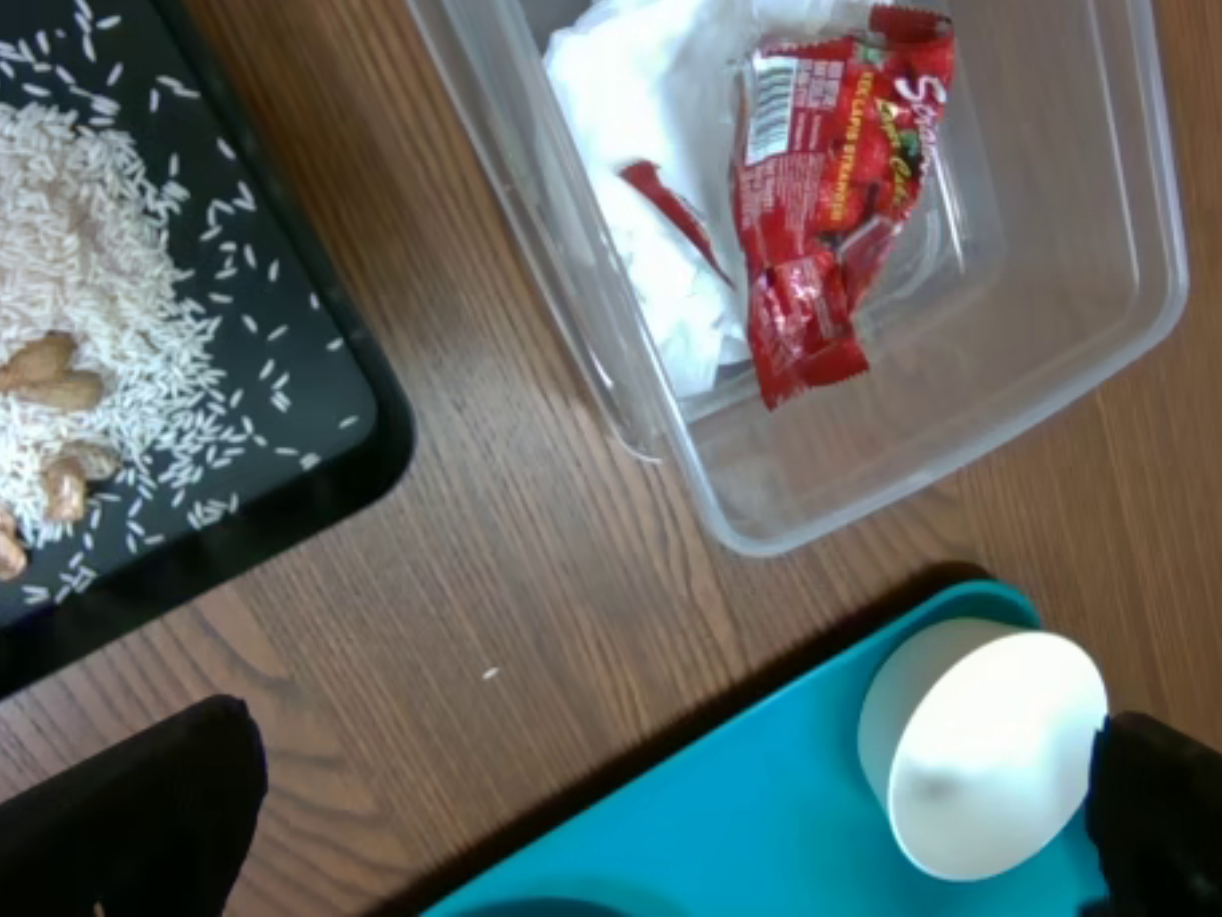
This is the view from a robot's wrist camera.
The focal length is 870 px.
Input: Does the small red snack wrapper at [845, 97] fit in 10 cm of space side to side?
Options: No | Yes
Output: Yes
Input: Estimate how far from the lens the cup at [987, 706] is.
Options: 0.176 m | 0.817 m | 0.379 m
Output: 0.379 m
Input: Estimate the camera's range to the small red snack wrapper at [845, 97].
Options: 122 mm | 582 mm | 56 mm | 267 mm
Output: 267 mm
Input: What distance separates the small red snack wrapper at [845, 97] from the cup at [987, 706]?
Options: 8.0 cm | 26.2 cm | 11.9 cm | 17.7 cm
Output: 26.2 cm
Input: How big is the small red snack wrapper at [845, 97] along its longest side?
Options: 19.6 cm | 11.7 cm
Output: 11.7 cm
